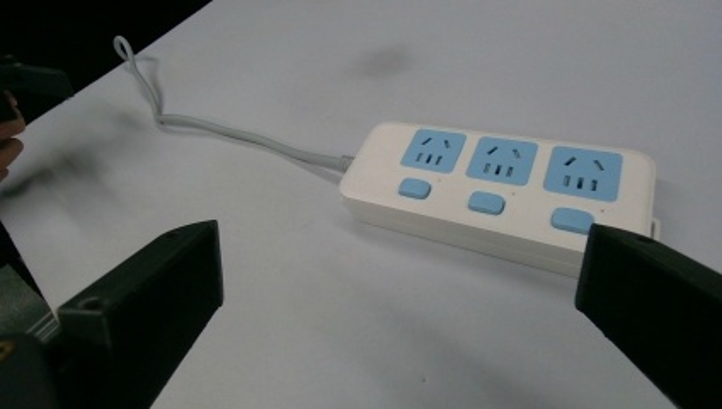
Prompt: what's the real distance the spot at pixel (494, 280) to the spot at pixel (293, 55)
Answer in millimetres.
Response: ~338 millimetres

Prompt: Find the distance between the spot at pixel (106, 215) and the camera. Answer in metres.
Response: I'd say 0.337 metres.

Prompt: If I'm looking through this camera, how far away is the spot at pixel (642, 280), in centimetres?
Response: Roughly 7.3 centimetres.

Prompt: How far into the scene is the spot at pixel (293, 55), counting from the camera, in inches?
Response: The depth is 16.5 inches.

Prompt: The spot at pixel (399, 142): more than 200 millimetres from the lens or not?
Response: yep

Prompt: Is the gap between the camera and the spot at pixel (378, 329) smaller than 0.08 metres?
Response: nope

